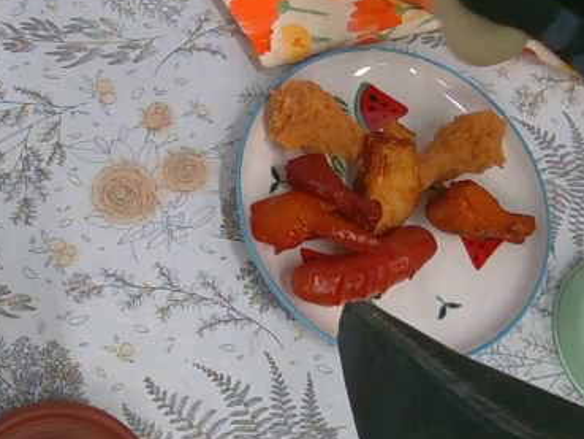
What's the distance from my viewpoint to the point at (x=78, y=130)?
Approx. 40.2 cm
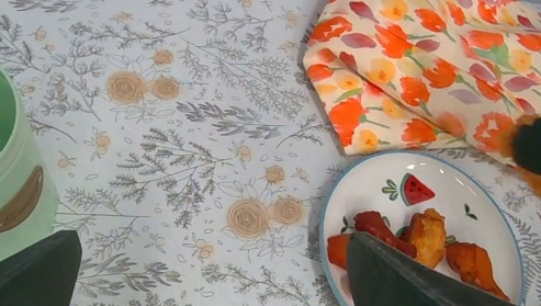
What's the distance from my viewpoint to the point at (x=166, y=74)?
Approx. 49.2 cm
